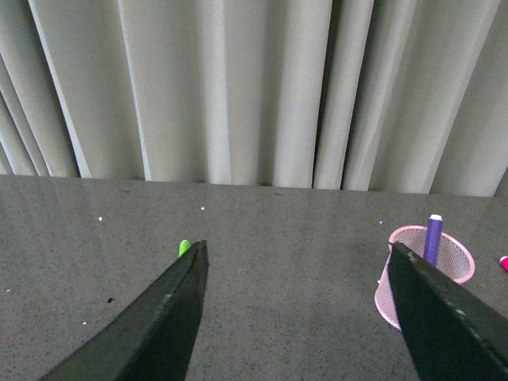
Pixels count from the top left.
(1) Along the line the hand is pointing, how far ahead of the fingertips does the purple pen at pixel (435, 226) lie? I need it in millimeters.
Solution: Around 237 mm
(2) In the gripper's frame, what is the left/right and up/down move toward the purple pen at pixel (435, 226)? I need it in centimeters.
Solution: Right by 19.2 cm; down by 16.9 cm
